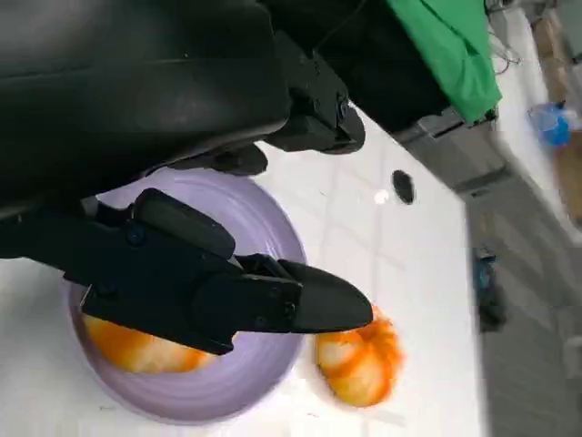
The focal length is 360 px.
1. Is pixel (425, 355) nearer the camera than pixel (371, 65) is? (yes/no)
yes
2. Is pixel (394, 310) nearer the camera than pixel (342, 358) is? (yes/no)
no
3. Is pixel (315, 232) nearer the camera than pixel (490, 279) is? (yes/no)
yes
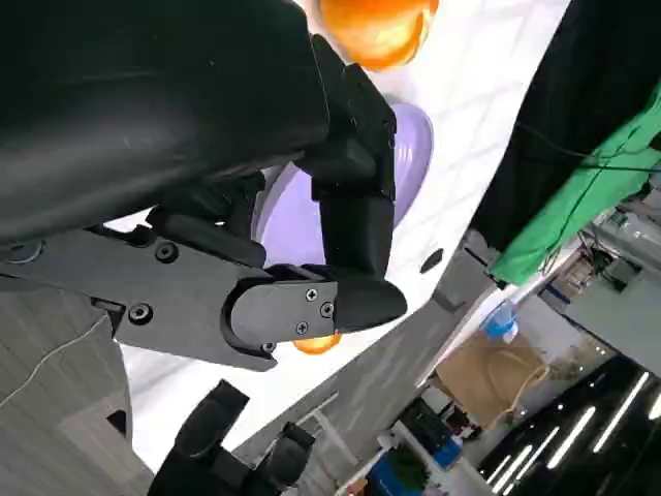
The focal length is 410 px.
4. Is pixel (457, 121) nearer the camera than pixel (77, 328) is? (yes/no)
yes
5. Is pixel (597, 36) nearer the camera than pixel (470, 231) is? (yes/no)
yes
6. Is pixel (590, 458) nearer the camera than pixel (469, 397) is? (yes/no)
no
